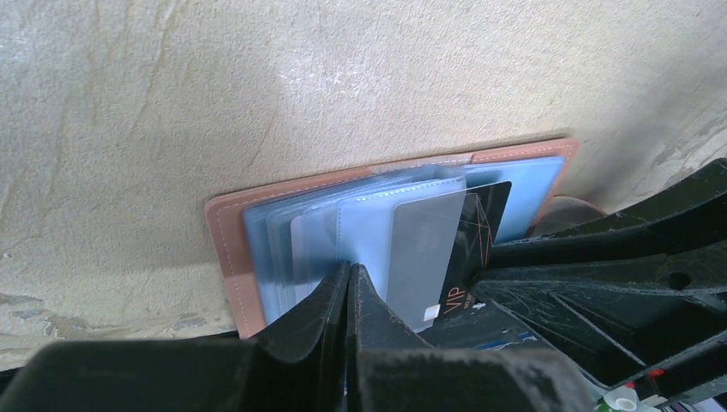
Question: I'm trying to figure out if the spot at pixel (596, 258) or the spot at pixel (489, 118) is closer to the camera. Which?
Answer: Looks like the spot at pixel (489, 118).

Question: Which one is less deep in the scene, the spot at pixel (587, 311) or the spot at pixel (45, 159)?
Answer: The nearer one is the spot at pixel (45, 159).

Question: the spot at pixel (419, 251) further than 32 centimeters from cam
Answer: no

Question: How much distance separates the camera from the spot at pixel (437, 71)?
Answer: Maybe 12.1 centimeters.

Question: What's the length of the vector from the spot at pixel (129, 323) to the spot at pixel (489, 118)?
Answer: Close to 16.1 centimeters.

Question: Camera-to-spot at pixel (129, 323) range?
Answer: 14.0 centimeters.

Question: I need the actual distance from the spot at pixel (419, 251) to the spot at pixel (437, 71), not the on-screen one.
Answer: Looks like 7.3 centimeters.

